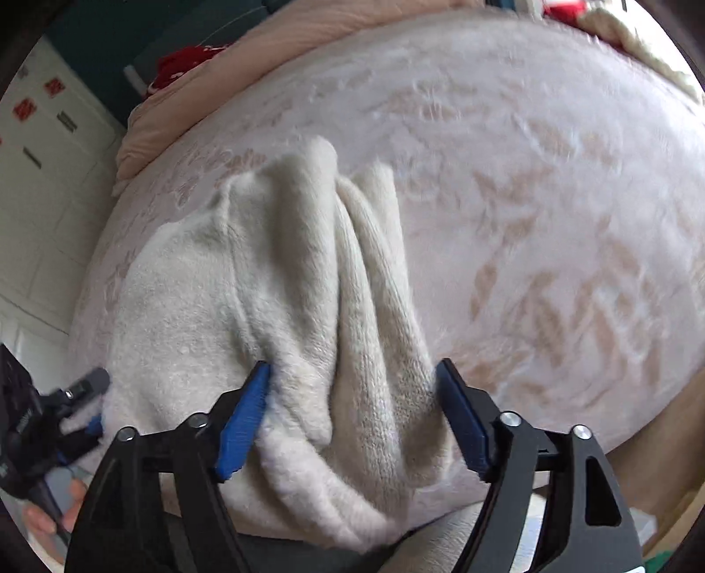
As seen in the photo, which lies farther from the camera: the surface at (x=421, y=159) or the surface at (x=285, y=179)?

the surface at (x=421, y=159)

depth from camera for the surface at (x=434, y=255)

17.6 cm

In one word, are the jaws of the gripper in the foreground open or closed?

Open

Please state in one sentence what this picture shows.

The picture shows a cream, fleecy knit item lying on a pale patterned bed-like surface, with the black and blue jaws of a gripper in the foreground.

what is distance of the surface at (x=265, y=376) to the camera

10.9 cm

What's the camera depth reading for the cream fleecy knit garment at (x=273, y=282)?

13.8 cm

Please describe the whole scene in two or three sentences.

A cream, fleecy fabric item lies bunched in loose folds on a broad surface covered with a pale pinkish, leaf-patterned cloth. Black gripper jaws with blue pads are in the foreground, and part of another black and blue device appears at the left edge near a person's hand. In the background are a peach-coloured cloth, some red fabric and a white panelled surface with small red decorations.

